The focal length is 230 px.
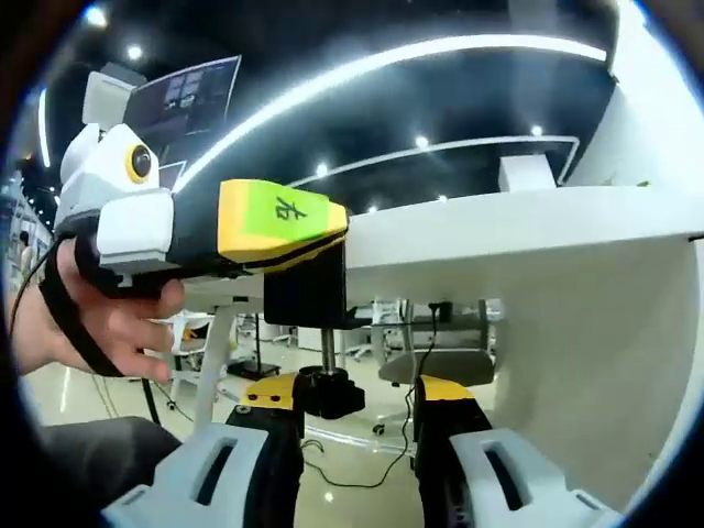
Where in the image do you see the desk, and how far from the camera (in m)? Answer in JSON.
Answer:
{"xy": [528, 260], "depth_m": 0.084}

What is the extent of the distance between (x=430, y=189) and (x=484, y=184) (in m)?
1.067

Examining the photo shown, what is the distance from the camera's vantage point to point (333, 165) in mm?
3481

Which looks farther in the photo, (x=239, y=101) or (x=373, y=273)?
(x=239, y=101)

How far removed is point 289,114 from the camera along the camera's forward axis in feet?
7.757

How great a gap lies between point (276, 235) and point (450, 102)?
3.010 m

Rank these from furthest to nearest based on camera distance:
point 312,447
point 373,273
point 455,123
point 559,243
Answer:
point 455,123 → point 312,447 → point 373,273 → point 559,243

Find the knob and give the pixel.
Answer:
(326, 396)

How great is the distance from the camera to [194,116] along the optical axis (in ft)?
1.758

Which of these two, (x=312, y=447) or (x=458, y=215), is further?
(x=312, y=447)

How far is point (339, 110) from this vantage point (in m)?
2.381

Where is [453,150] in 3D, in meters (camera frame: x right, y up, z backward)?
(1.385, 1.746, -3.024)

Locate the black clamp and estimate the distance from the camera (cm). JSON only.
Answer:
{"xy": [306, 296], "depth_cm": 10.2}

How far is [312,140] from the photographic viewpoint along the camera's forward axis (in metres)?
2.891

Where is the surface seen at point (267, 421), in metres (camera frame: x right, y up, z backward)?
(-0.032, -0.054, -0.061)

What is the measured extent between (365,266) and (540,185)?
3.546 metres

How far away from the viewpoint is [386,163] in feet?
11.384

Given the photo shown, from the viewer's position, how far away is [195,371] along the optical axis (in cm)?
114.9

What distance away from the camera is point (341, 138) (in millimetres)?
2877

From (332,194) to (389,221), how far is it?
4491 millimetres
